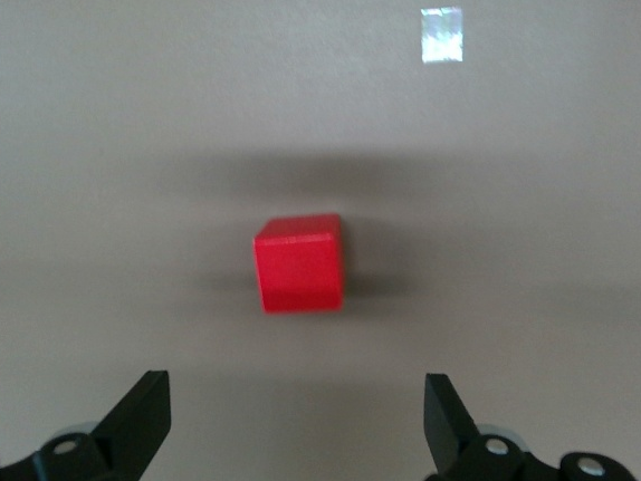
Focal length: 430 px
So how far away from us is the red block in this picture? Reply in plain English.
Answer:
In this image, the depth of the red block is roughly 243 millimetres.
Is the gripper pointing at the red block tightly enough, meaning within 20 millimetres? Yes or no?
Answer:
No.
